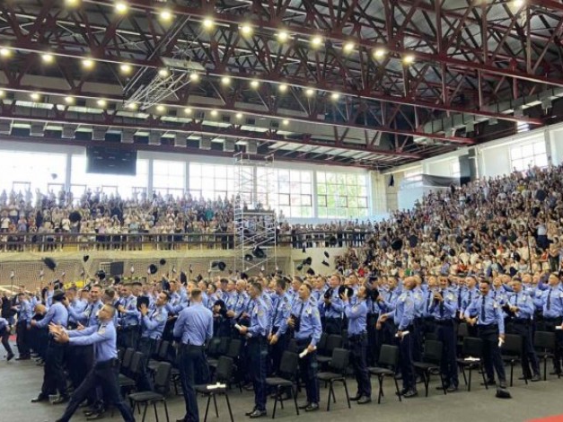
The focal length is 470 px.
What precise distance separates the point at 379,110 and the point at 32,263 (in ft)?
68.0

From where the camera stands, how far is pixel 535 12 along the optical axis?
57.7 feet

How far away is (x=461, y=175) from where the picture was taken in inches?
1173

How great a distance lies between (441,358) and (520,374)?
2.49 m

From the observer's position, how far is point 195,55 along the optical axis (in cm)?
1852

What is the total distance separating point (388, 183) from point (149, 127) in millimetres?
19451

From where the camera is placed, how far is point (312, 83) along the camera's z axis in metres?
16.2

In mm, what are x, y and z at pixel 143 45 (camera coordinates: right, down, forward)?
(-5977, -7157, 20123)

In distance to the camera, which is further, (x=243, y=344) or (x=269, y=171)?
(x=269, y=171)

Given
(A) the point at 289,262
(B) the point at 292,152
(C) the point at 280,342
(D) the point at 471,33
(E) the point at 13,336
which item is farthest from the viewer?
(B) the point at 292,152

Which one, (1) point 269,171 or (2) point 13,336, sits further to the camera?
(1) point 269,171

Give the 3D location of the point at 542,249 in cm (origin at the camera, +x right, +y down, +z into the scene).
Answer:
(951, 139, 1721)

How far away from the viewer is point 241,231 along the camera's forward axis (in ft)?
75.6

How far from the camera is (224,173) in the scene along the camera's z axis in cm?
3085

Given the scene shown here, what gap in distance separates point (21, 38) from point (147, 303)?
27.4ft

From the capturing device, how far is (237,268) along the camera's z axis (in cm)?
2336

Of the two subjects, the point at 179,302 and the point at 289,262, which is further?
the point at 289,262

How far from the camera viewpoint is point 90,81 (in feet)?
70.9

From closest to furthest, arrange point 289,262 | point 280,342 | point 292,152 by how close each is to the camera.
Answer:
point 280,342 → point 289,262 → point 292,152

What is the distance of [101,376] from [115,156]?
22.2 meters

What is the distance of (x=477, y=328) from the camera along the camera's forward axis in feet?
29.0

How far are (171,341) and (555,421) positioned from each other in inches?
235

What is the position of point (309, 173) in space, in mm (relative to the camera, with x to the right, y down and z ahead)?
(1980, -2657, 33412)
